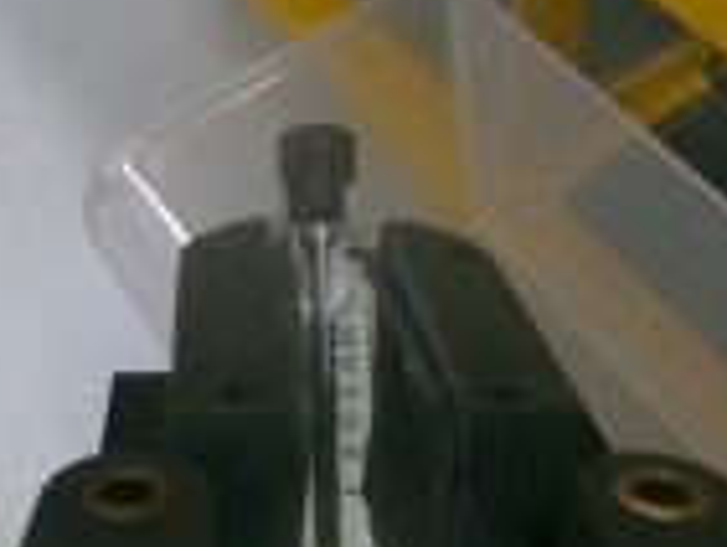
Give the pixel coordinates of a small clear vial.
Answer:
(322, 405)

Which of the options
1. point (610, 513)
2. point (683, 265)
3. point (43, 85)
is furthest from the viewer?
point (43, 85)

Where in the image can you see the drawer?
(476, 121)

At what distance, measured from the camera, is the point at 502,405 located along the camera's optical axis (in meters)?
0.069

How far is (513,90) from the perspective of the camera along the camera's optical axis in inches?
8.12

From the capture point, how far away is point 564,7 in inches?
9.17

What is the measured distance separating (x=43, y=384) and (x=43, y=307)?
0.077ft

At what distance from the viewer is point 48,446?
26.8cm

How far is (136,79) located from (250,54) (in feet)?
0.115

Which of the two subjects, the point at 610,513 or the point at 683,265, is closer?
the point at 610,513

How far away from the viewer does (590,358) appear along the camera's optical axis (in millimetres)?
256

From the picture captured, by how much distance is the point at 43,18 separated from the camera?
13.83 inches

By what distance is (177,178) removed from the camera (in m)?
0.188

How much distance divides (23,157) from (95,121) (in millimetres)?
24

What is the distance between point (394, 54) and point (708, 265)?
0.216 feet

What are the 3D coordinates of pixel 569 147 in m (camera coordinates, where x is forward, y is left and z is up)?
(0.202, -0.035, 0.022)

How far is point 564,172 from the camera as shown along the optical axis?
0.686 feet

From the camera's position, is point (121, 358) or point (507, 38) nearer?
point (507, 38)

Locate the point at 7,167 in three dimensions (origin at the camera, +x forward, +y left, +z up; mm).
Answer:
(318, 105, 31)
